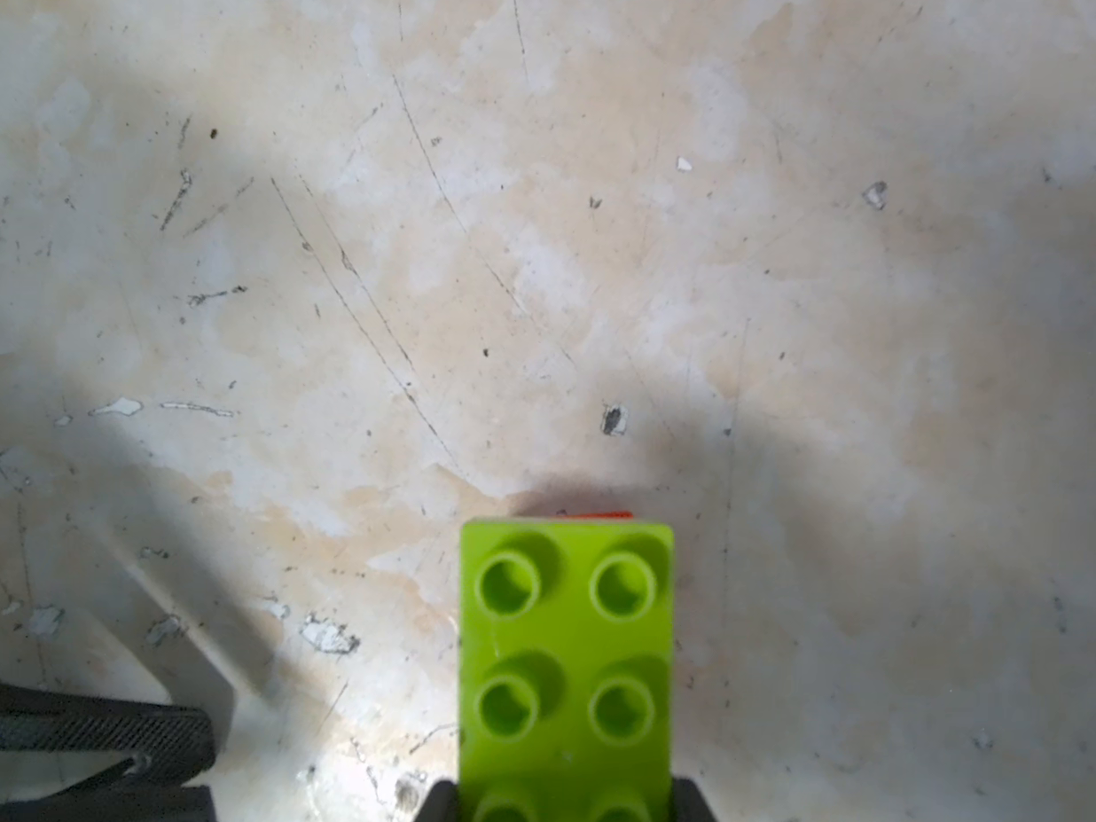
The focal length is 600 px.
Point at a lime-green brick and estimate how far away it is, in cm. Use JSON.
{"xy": [563, 584], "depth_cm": 8.6}
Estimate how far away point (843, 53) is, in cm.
14.3
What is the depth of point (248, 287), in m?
0.15
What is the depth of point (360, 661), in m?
0.14
